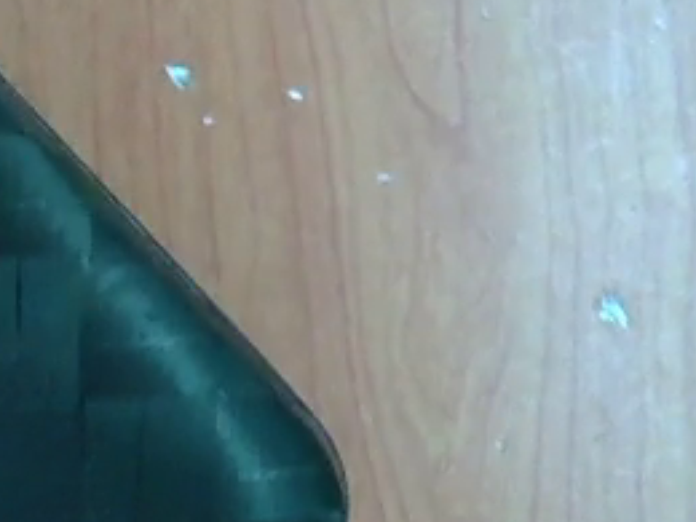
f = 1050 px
ok so the surface at (x=550, y=178) and the surface at (x=52, y=247), which one is further away from the camera in this shot The surface at (x=550, y=178)
Measured from the camera, is the surface at (x=239, y=357) farther than the surface at (x=515, y=389)? No
Guess how far the surface at (x=33, y=135) is from the lens. Use centimetres. 15.5cm
What's the distance to the surface at (x=151, y=480) from the camera position (centimetres)? 14.9cm
So how far away from us is the surface at (x=467, y=443) in this picture (centimetres)? 19.2cm
Please compute the straight-line distance between the surface at (x=515, y=389) and the surface at (x=239, y=357). Use centimetres. 6.2cm
How far is the surface at (x=151, y=480) from the surface at (x=467, y=443) (centimetres)? 6.6cm
